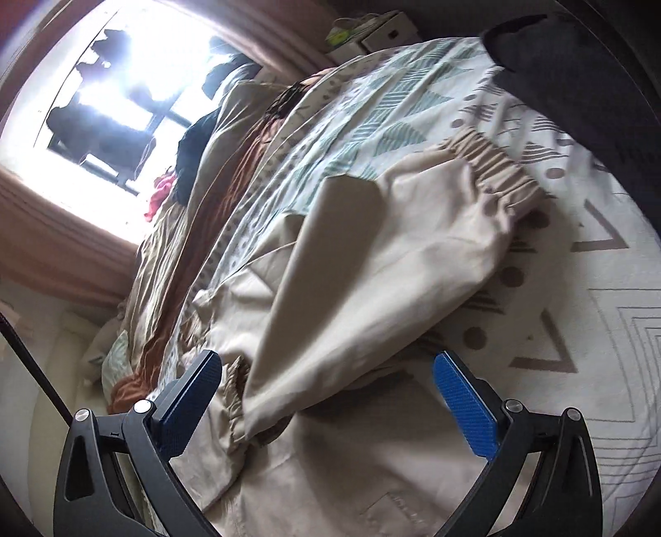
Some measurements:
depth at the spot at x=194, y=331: 489 millimeters
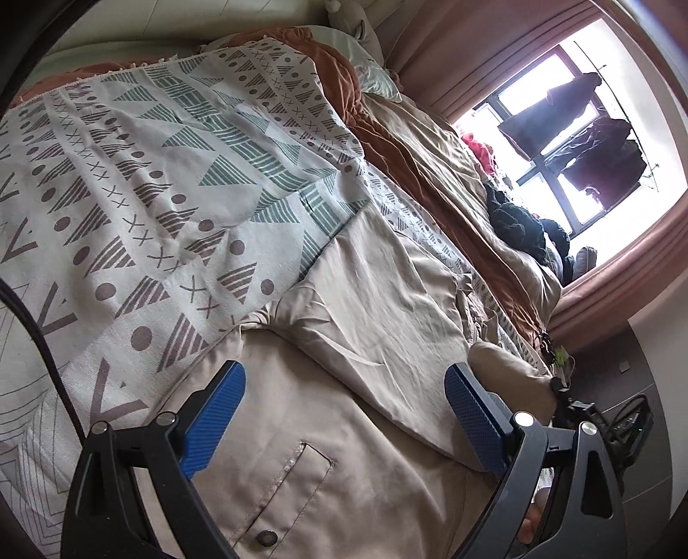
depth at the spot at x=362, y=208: 375 millimeters
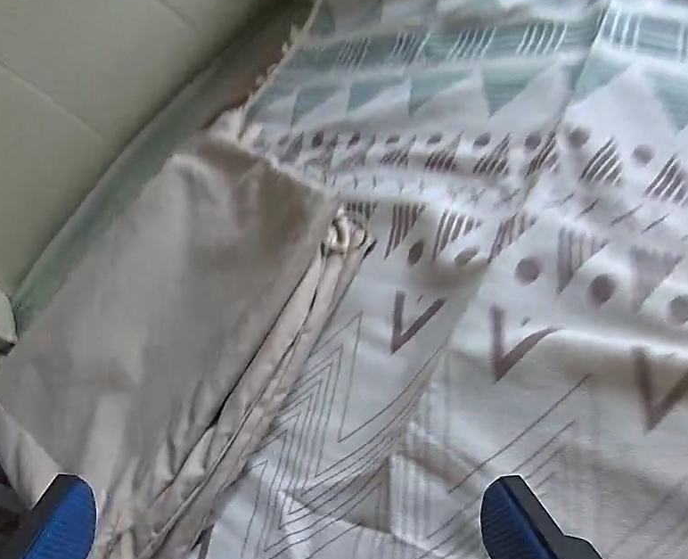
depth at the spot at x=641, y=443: 263 millimeters
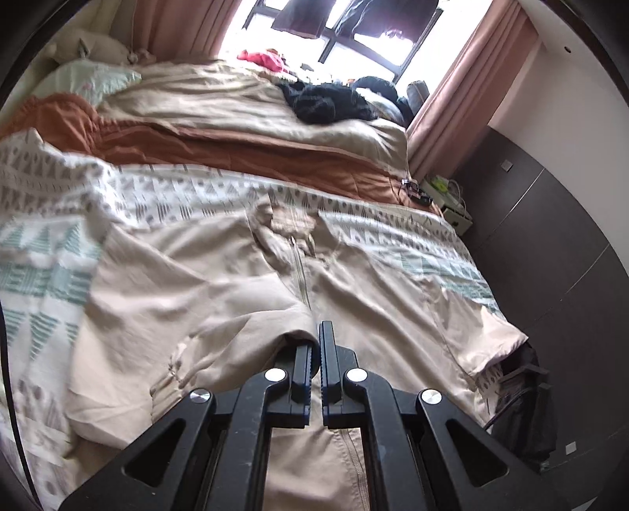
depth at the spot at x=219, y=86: 683 millimeters
